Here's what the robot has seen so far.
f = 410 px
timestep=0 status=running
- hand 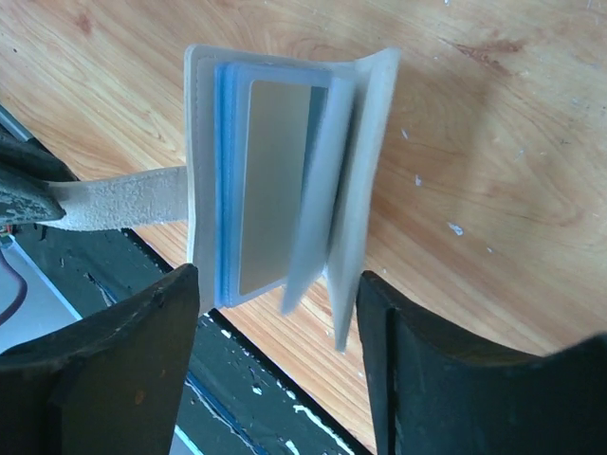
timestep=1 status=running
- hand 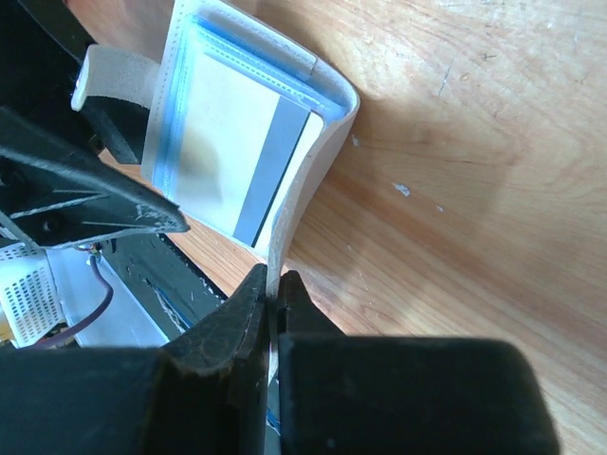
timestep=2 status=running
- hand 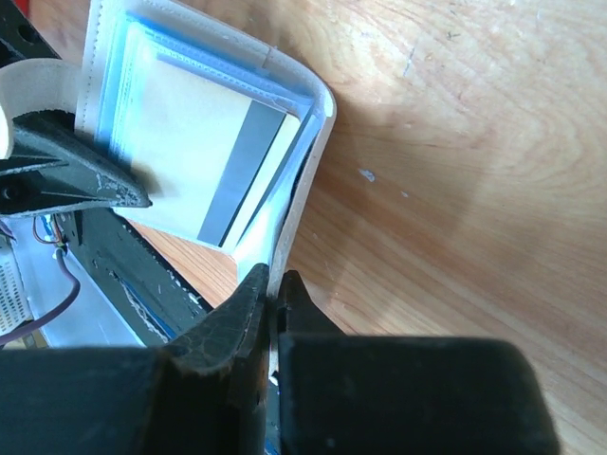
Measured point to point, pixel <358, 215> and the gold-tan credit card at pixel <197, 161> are 6.8 centimetres apart.
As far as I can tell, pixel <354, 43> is 13.1 centimetres from the camera.
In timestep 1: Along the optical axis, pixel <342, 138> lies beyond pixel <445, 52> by 3.5 centimetres.
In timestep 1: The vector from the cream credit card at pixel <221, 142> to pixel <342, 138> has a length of 4.8 centimetres.
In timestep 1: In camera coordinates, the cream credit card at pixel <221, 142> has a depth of 16.2 centimetres.
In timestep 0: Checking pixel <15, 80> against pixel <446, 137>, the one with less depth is pixel <446, 137>.
